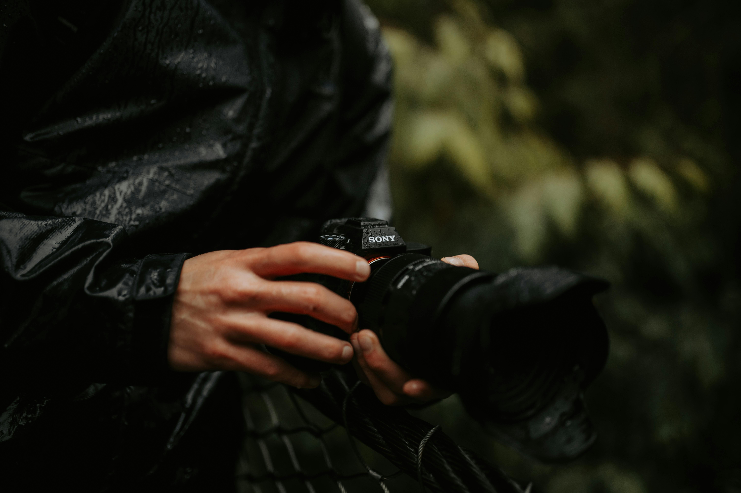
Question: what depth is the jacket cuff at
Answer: 329 mm.

